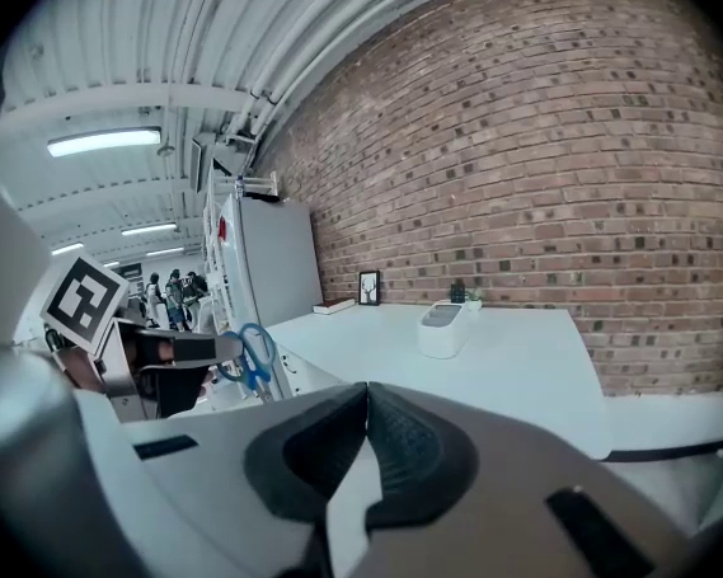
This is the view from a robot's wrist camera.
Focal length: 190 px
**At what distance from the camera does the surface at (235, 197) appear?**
97.6 cm

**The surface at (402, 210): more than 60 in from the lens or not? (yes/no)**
no

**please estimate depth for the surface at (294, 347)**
67.0 cm

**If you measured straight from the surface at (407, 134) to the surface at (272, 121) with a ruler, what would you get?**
191.8 cm

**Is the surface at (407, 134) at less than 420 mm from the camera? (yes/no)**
no

